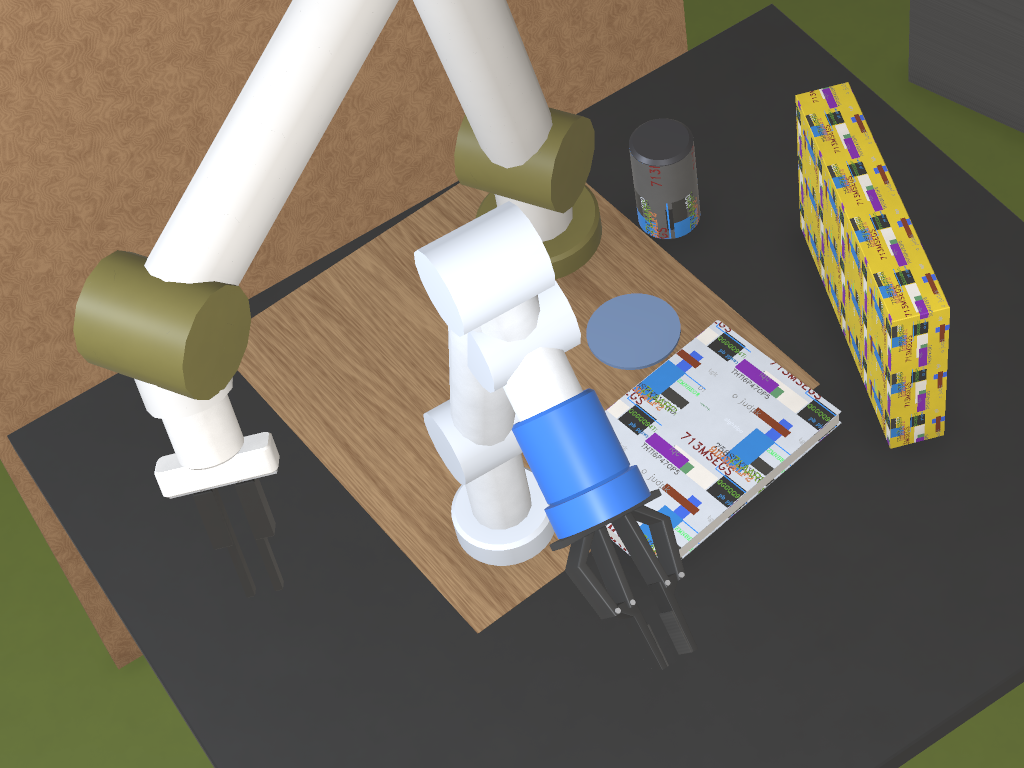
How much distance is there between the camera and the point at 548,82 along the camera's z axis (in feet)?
8.66

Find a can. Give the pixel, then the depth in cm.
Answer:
(665, 178), 216.8 cm

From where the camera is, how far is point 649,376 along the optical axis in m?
2.12

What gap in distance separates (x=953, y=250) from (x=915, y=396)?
0.846 ft

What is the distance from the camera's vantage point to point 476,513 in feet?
6.59

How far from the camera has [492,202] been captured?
2.27 m

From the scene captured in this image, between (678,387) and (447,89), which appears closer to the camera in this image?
(678,387)

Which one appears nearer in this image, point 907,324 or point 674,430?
point 907,324

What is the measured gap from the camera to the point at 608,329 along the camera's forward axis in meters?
2.18

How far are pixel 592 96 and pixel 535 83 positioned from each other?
66.2cm

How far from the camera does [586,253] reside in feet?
7.32

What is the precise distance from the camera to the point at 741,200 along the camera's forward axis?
7.443 feet

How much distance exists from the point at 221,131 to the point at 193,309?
0.511 feet

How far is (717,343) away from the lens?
213.2 cm

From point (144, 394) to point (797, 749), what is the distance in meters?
0.65

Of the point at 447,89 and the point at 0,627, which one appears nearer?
the point at 447,89

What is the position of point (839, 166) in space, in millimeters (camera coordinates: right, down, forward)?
(310, -206, 2016)

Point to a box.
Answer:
(872, 266)

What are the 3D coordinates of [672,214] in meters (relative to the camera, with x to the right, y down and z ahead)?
(0.167, -0.176, 2.212)
